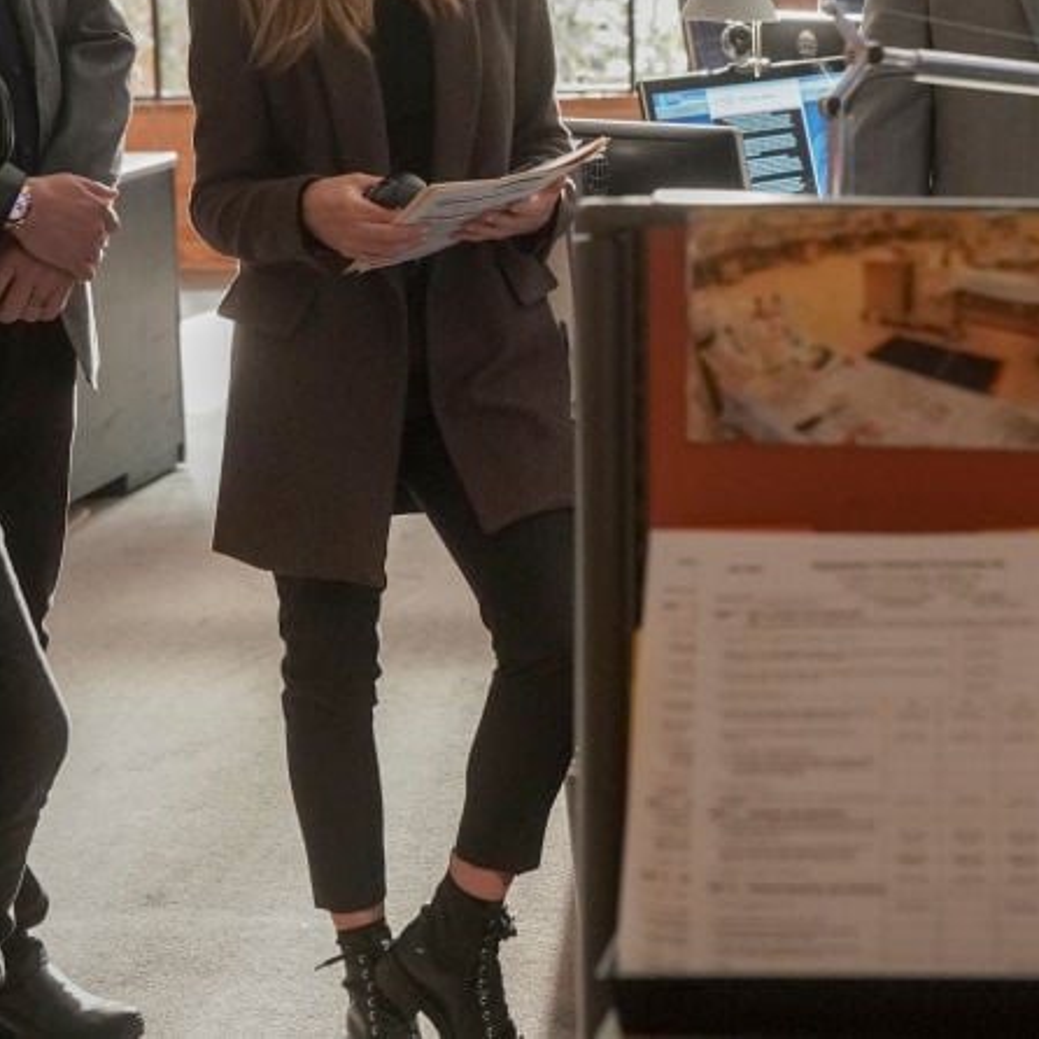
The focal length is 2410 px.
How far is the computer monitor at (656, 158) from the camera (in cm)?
285.9
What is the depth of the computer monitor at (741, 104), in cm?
354.5
